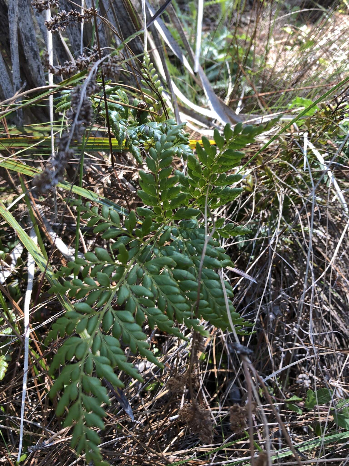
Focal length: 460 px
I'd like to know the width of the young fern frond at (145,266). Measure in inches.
Approx. 7.3 inches.
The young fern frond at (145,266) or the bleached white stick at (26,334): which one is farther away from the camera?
The bleached white stick.
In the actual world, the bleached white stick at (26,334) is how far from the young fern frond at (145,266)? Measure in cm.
Approx. 15.8 centimetres.
